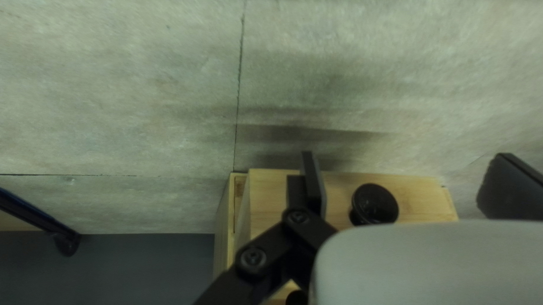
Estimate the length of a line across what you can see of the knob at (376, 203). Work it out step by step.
Physical size ≈ 3.1 cm
Opposite edges: (351, 205), (397, 202)
Size in the image = sqrt((397 - 351)^2 + (205 - 202)^2) = 46 px
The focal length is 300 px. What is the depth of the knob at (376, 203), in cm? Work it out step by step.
Distance = focal length * physical size / size in the image = 300 * 3.1 / 46 = 20.2 cm
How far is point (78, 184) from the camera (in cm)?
40.6
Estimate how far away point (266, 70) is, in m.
0.23
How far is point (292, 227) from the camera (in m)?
0.10
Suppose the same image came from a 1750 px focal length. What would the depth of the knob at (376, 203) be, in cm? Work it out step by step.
Distance = focal length * physical size / size in the image = 1750 * 3.1 / 46 = 117.9 cm
